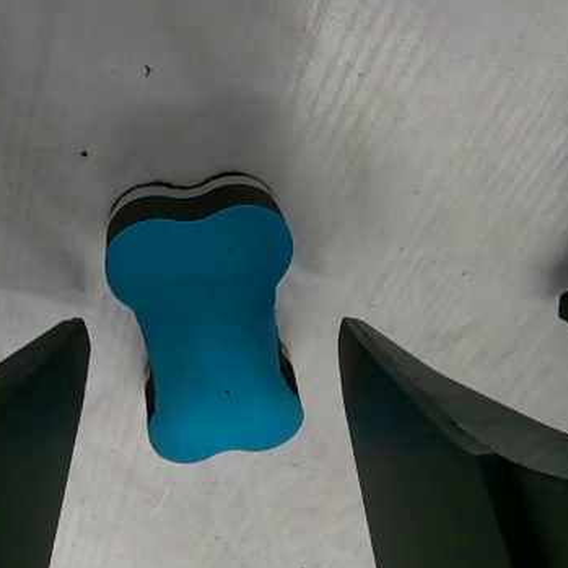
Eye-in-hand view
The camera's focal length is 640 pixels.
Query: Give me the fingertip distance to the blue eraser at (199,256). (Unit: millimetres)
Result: approx 24 mm
